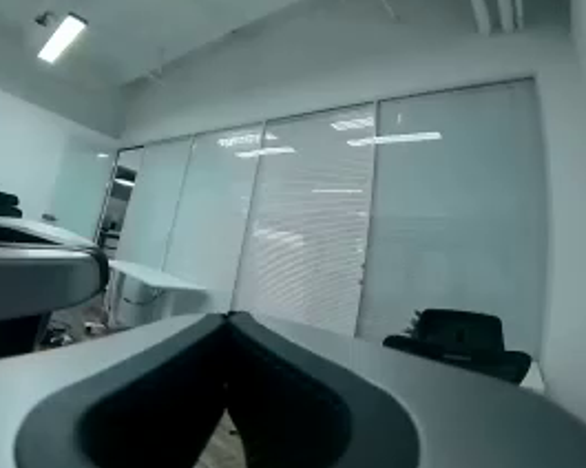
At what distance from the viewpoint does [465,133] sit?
7.114ft

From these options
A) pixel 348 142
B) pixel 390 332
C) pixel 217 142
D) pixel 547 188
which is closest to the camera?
pixel 547 188

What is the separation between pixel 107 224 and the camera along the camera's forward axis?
15.520 feet

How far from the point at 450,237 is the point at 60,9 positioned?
4.637 meters

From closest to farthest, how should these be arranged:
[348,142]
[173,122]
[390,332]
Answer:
[390,332] → [348,142] → [173,122]

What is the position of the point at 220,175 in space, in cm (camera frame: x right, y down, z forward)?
(-78.0, -61.9, 349.7)

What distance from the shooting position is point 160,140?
4.301 meters

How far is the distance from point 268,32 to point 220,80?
86.6cm

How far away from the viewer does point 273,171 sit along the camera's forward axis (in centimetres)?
308.6

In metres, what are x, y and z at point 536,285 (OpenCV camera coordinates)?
(1.421, 0.358, 1.841)

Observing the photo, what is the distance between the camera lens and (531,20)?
1.892m

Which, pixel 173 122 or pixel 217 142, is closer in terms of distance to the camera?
pixel 217 142

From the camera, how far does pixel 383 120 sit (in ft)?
8.297

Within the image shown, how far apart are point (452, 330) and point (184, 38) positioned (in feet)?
13.197

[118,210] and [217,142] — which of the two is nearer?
[217,142]

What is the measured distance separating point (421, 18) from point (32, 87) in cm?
509.5

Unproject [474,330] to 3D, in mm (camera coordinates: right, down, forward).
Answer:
(751, 418, 1370)

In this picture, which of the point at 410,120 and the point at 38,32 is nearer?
the point at 410,120

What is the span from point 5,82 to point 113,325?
3711 millimetres

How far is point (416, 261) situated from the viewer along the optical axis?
2.273 meters

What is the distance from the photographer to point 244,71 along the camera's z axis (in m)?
3.547

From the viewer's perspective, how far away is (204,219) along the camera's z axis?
350.1cm

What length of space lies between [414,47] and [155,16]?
112.81 inches
